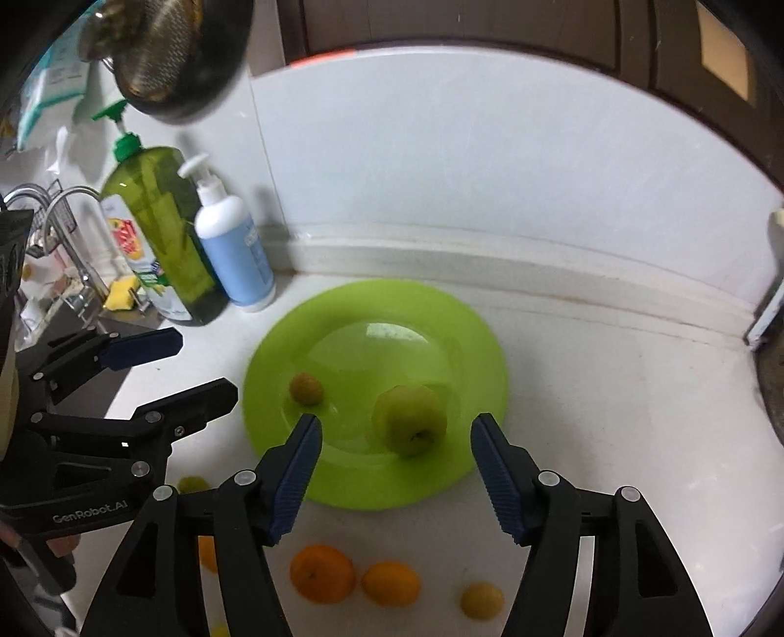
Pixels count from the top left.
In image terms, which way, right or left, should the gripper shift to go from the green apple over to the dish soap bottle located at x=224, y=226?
Left

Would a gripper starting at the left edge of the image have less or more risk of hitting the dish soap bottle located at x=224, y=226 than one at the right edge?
More

